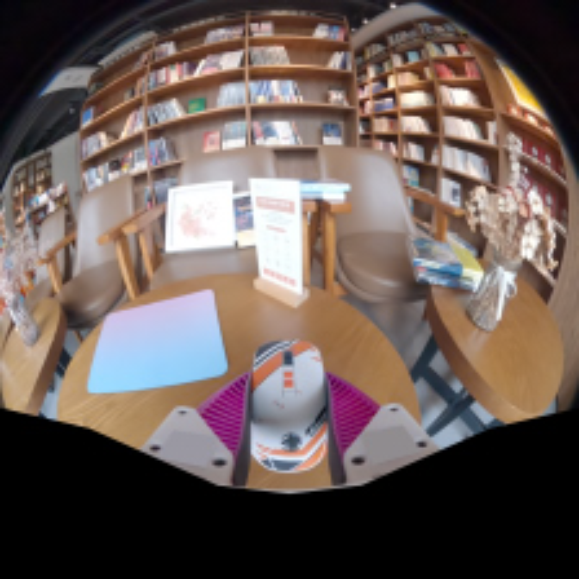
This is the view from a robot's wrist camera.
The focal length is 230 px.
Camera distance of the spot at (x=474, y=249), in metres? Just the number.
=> 1.548
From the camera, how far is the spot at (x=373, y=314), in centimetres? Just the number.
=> 116.5
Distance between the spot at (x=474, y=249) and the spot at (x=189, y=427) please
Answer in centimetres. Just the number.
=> 233.7
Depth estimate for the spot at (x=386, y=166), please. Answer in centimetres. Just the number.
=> 91.1
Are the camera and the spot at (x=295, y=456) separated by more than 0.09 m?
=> yep
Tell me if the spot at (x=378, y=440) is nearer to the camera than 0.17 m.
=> yep
